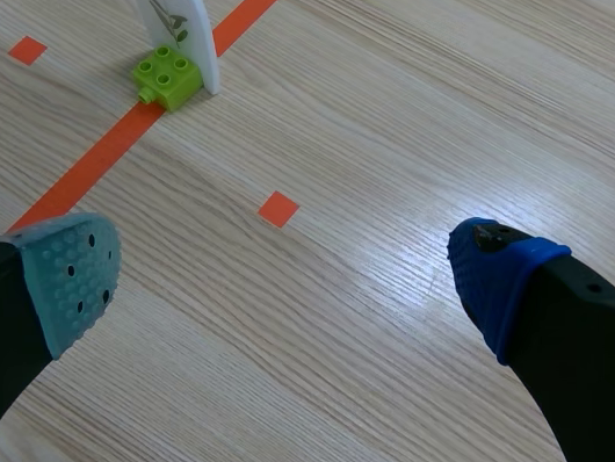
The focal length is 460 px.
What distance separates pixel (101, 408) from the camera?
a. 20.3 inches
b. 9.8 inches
b. 9.8 inches
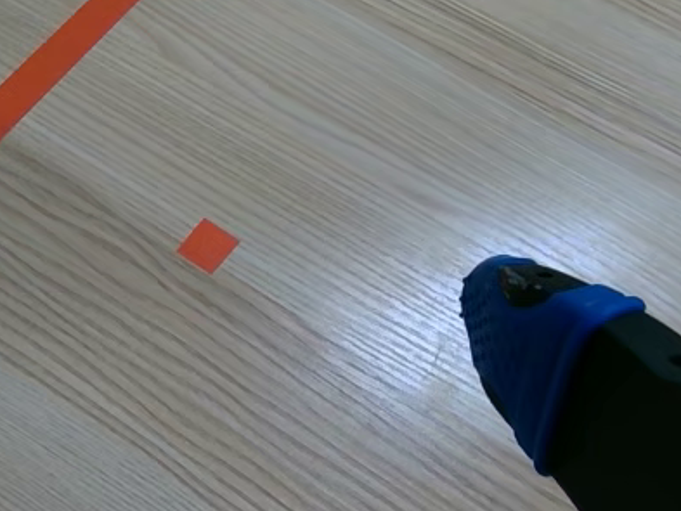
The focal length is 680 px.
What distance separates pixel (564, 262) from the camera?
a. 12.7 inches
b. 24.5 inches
a. 12.7 inches
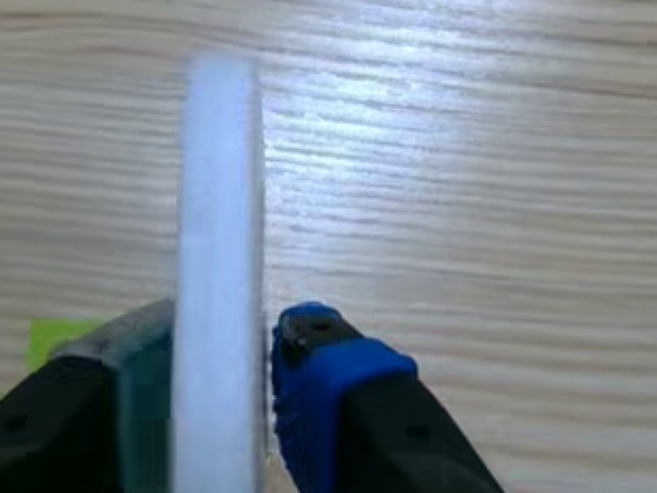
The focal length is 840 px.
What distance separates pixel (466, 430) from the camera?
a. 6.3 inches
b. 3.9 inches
a. 6.3 inches
